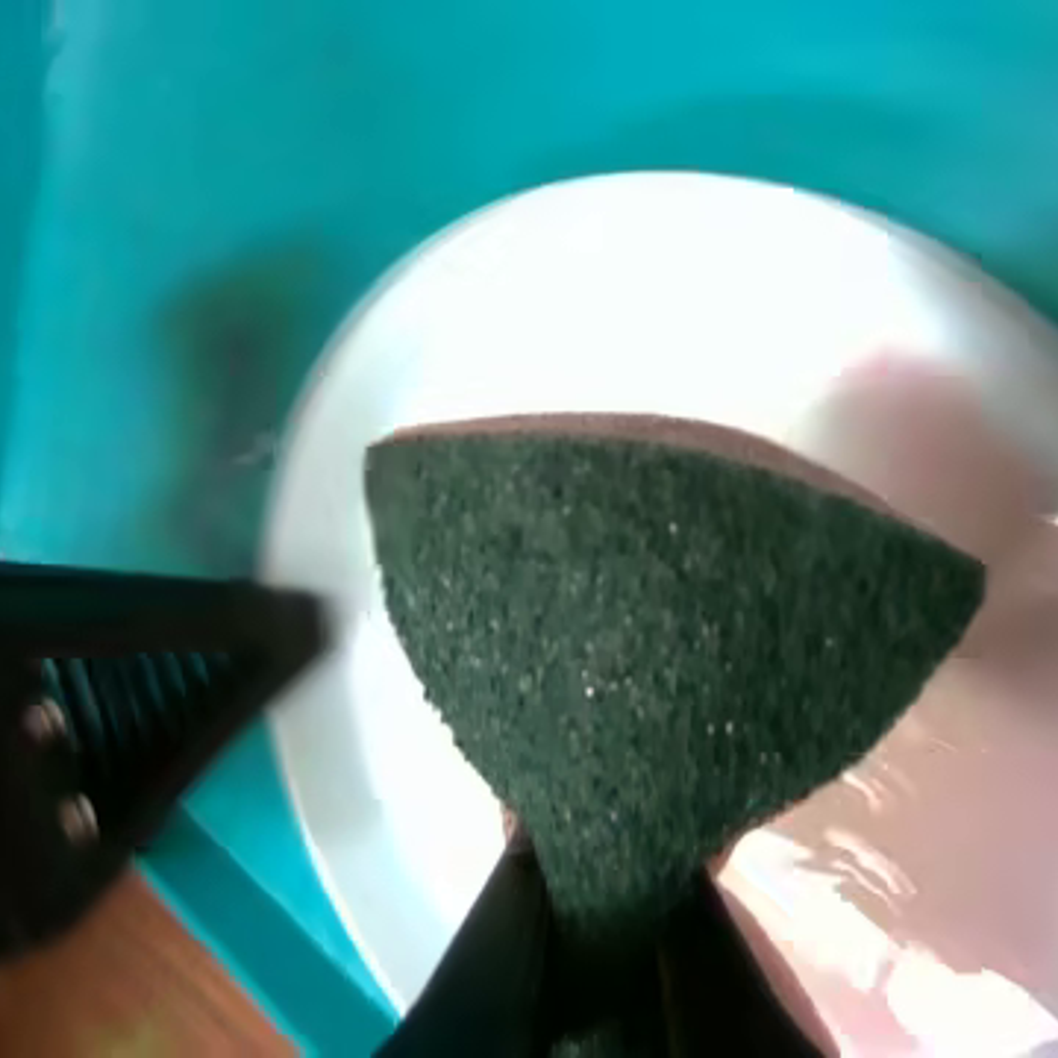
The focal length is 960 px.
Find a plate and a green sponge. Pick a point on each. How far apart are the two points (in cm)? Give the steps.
Plate: pixel (1000, 894), depth ≈ 15.1 cm
Green sponge: pixel (680, 618), depth ≈ 8.4 cm
Offset across the image ≈ 7.6 cm
Depth offset = 15.1 - 8.4 = 6.7 cm
Distance = sqrt(offset across the image^2 + depth offset^2) = sqrt(7.6^2 + 6.7^2) = 10.1 cm
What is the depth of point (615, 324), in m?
0.179
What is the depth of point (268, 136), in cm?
22.5
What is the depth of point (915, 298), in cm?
14.9
